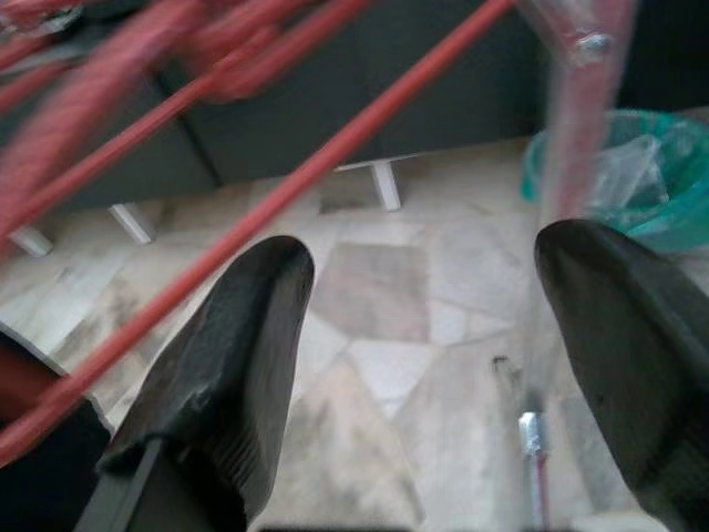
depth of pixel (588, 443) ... 0.677 meters
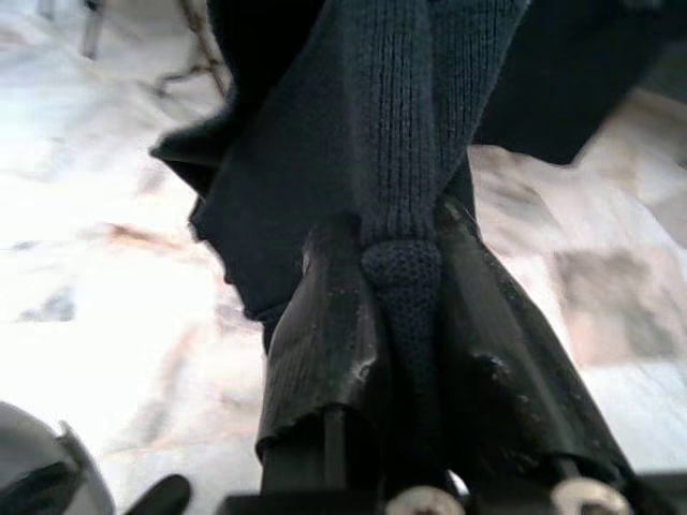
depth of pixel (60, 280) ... 0.925 meters
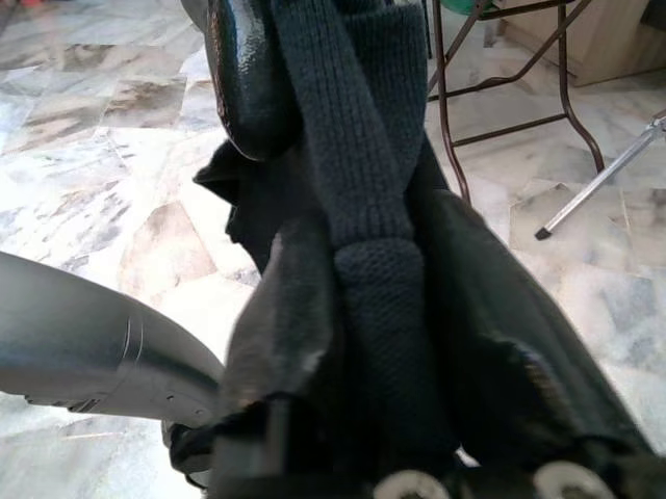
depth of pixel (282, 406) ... 0.072 meters
